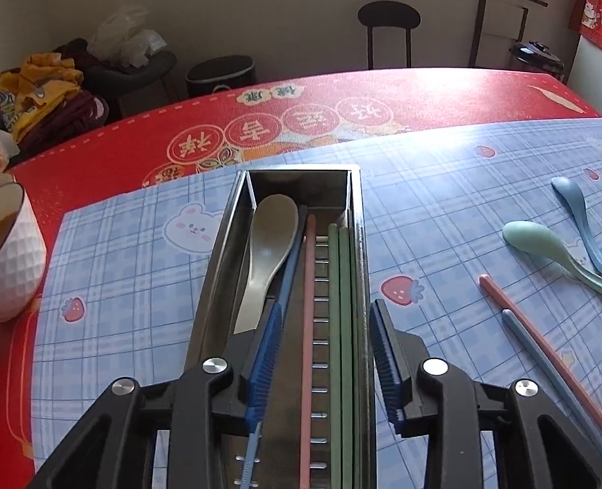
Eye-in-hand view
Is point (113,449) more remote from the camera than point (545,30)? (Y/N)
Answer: N
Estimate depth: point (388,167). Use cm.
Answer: 29.8 cm
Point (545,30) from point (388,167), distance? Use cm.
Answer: 187.7 cm
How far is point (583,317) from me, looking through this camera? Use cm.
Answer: 17.3 cm
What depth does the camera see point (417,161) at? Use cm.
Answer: 30.2 cm
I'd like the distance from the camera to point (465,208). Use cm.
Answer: 25.8 cm
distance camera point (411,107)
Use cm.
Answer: 38.0 cm
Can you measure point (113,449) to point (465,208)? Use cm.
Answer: 29.5 cm
